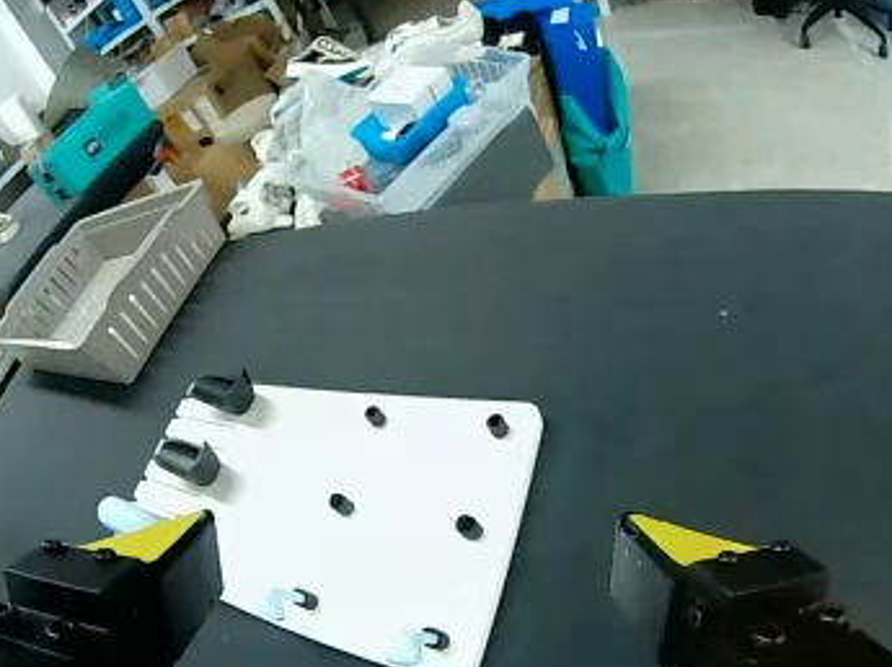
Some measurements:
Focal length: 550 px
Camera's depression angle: 45 degrees
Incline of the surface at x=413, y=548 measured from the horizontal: 0 degrees
